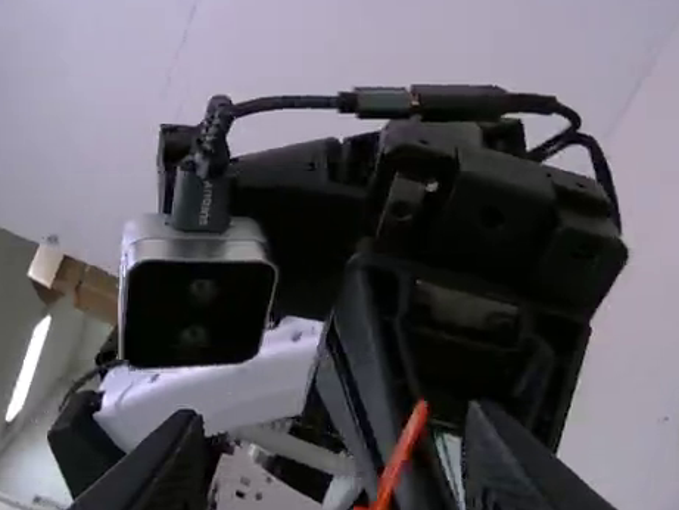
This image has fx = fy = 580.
How much more remote from the camera is pixel (x=208, y=335) than pixel (x=368, y=472)? Answer in centimeters. Answer in a sentence. Pixel (x=208, y=335) sits deeper in the scene than pixel (x=368, y=472), by 3.6 cm.
What's the z-distance of pixel (x=645, y=410) from the camera? Answer in centimeters. Answer in a sentence. The photo places pixel (x=645, y=410) at a depth of 56.7 cm.
Please tell me whether pixel (x=255, y=93) or pixel (x=411, y=92) is farther from the camera. Answer in a sentence. Out of pixel (x=255, y=93) and pixel (x=411, y=92), the one further from the camera is pixel (x=255, y=93).
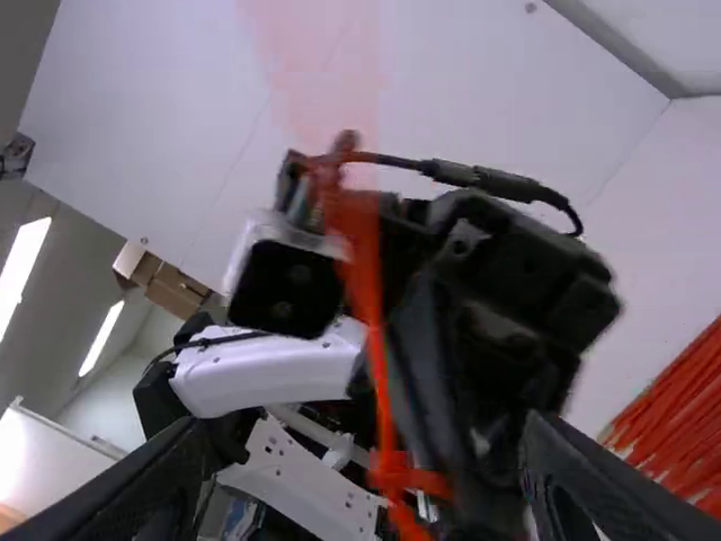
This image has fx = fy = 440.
How much more remote from the camera is pixel (x=77, y=446) than pixel (x=210, y=104)? Answer in centimeters. Answer in a sentence. Pixel (x=77, y=446) sits deeper in the scene than pixel (x=210, y=104), by 278.9 cm.
What's the z-distance of pixel (x=88, y=371) from the camera? Answer in centimeters. Answer in a sentence. The photo places pixel (x=88, y=371) at a depth of 425.6 cm.
Please tell me whether pixel (x=614, y=319) or pixel (x=457, y=29) is farther from the camera. Answer in a sentence. Out of pixel (x=614, y=319) and pixel (x=457, y=29), the one further from the camera is pixel (x=457, y=29).
